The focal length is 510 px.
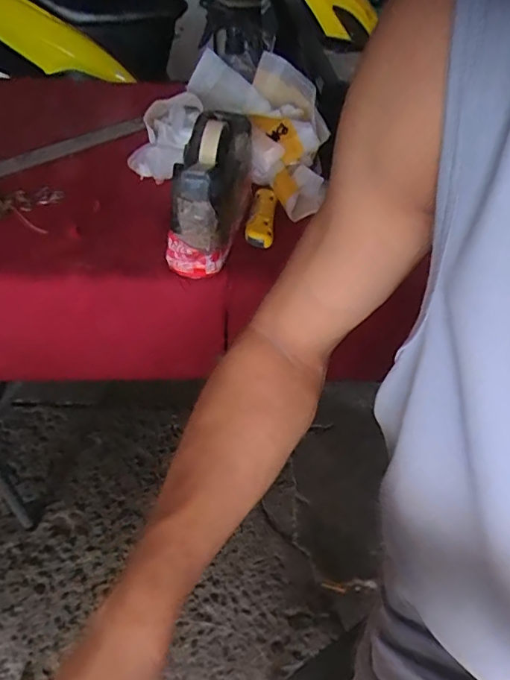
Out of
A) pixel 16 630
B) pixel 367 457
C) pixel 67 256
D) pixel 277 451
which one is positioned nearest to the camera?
pixel 277 451

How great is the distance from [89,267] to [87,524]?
0.742 meters

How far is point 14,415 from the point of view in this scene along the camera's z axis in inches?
51.54

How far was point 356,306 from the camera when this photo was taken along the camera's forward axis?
30.2 cm

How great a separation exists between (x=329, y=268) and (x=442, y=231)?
79 millimetres

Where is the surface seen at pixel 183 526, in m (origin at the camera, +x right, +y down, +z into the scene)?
(-0.039, 0.103, 0.284)

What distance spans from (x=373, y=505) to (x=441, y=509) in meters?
0.952

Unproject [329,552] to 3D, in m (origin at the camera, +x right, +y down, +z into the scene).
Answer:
(0.160, 0.458, 1.106)

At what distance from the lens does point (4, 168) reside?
70.7 centimetres

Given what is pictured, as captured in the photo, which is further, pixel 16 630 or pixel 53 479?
pixel 53 479

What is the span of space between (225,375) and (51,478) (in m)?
1.008

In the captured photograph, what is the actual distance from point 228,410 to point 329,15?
1.413 metres

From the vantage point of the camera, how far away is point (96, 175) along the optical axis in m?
0.750

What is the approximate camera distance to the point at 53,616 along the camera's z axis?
3.304 feet

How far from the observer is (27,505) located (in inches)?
45.63

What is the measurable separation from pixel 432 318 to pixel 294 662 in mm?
966

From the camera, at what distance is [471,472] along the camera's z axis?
250mm

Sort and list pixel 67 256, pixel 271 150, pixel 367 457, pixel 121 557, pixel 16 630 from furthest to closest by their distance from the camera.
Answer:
pixel 367 457, pixel 121 557, pixel 16 630, pixel 271 150, pixel 67 256

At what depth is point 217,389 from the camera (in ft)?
1.132

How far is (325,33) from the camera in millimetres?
1368

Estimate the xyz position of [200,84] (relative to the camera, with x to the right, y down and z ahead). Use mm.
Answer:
(-77, -360, 723)

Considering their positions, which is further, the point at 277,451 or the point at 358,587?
the point at 358,587

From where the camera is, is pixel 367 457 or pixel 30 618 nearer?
pixel 30 618
